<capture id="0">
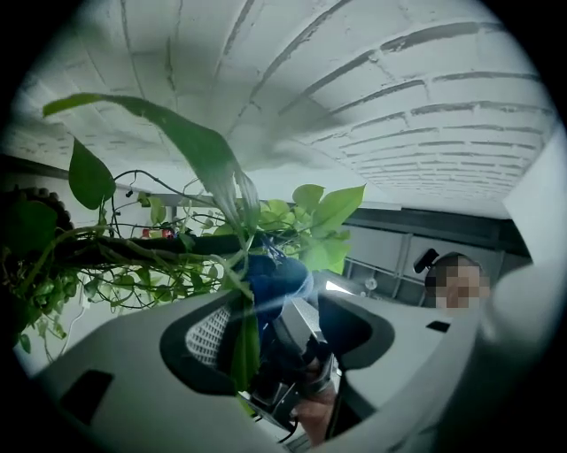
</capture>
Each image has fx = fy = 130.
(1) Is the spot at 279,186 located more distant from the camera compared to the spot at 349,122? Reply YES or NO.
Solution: YES
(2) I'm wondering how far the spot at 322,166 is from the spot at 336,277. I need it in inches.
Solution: 113.7 in
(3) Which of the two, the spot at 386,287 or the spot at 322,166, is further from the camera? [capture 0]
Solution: The spot at 386,287
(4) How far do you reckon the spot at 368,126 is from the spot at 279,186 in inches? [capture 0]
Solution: 33.2 in
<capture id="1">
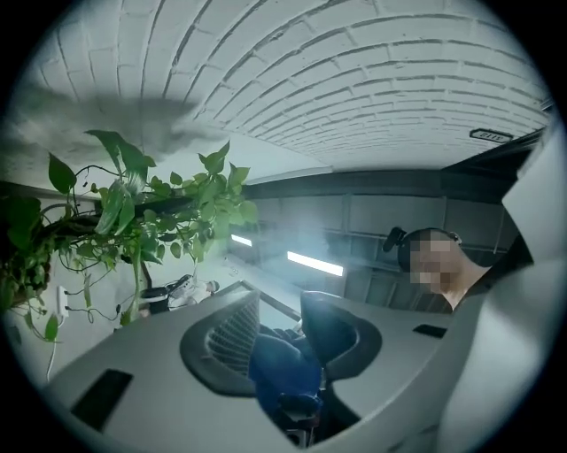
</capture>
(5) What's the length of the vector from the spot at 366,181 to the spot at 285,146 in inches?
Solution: 73.2 in
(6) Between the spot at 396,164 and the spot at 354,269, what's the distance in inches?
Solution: 81.4 in
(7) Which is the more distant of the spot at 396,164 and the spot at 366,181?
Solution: The spot at 366,181
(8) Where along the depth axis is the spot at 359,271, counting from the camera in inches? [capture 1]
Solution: 96.1 in
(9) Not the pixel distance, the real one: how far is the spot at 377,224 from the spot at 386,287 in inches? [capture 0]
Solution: 45.7 in
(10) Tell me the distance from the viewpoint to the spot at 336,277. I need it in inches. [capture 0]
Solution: 110.8 in
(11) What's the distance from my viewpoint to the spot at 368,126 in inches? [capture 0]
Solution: 8.8 in
